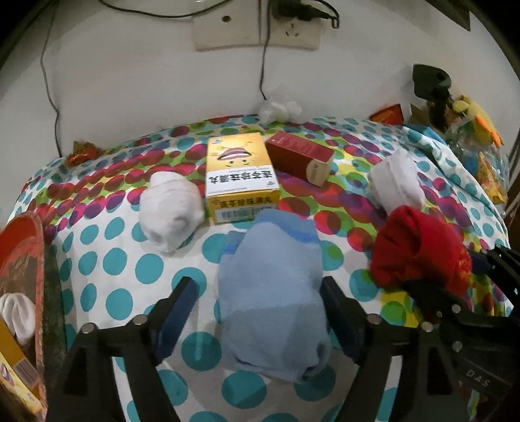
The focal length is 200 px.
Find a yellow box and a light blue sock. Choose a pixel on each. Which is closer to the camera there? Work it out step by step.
Yellow box: pixel (242, 185), depth ~ 13.4 cm
Light blue sock: pixel (275, 333), depth ~ 7.1 cm
Compare the depths: 7.1 < 13.4
Closer: light blue sock
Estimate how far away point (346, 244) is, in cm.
13.9
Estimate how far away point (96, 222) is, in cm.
15.2
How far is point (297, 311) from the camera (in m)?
0.073
